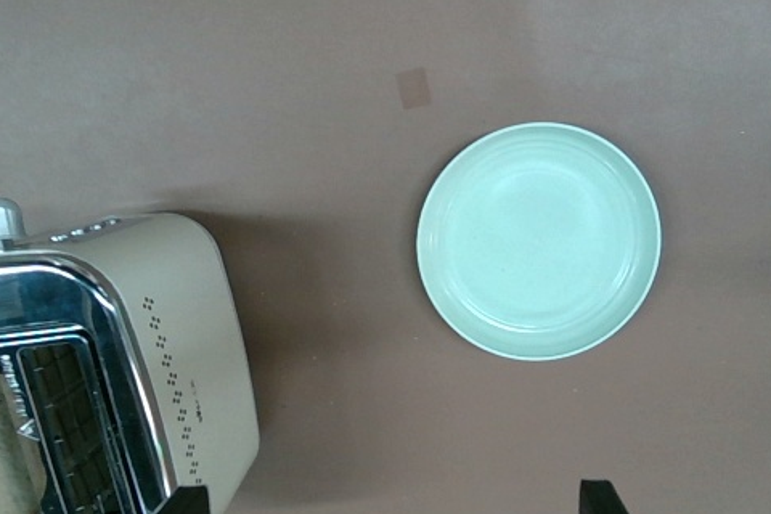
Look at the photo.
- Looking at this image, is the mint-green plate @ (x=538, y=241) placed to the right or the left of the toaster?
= right
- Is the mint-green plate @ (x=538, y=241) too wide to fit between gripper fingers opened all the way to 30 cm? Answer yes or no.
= no
